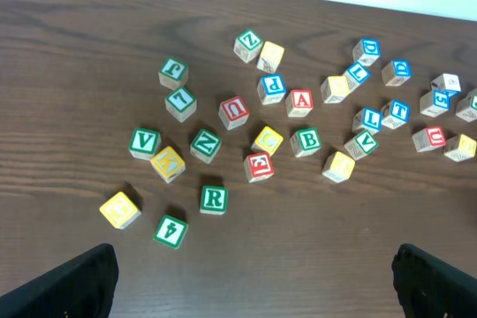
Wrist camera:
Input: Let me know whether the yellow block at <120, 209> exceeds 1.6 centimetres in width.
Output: yes
